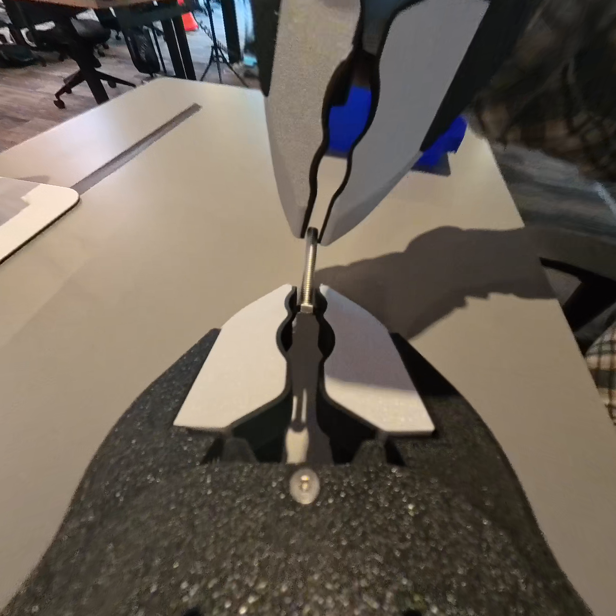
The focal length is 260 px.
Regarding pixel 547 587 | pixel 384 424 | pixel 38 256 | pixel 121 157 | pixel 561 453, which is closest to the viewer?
pixel 547 587

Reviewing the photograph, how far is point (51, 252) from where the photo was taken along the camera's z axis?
0.895 feet

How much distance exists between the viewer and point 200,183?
0.368 metres

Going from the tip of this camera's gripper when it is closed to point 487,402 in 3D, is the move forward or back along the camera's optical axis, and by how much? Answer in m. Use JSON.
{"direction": "forward", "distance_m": 0.062}

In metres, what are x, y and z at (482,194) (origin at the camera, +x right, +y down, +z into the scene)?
(0.266, -0.172, 0.394)

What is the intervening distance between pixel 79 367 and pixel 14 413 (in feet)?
0.143

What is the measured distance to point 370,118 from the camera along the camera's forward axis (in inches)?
4.00

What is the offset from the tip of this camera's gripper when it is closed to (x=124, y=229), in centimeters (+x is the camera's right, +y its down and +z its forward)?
(-21.3, -8.1, 15.7)

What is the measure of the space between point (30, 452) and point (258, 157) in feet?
1.436

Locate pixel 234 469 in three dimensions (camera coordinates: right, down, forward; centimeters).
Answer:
(-1.5, 3.2, 5.1)

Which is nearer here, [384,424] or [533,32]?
[384,424]

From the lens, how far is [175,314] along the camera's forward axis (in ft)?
0.778

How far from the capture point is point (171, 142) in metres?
0.435

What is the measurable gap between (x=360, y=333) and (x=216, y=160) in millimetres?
430

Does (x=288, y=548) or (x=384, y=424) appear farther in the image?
(x=384, y=424)

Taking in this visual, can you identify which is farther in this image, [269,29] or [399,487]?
[269,29]

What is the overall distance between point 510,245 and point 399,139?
1.038ft

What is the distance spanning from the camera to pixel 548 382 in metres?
0.218

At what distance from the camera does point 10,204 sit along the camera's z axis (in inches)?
12.19

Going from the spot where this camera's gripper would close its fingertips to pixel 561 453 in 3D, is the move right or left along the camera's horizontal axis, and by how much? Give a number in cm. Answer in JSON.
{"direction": "right", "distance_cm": 18.3}

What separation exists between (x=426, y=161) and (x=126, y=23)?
7.624 ft

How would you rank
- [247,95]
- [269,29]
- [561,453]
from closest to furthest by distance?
[269,29] < [561,453] < [247,95]

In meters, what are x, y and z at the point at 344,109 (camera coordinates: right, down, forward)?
(0.055, -0.297, 0.387)

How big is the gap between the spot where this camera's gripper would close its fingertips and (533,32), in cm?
19.2

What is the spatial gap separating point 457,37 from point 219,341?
0.126 meters

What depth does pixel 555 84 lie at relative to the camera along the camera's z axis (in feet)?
0.570

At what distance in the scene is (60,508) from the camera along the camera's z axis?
153mm
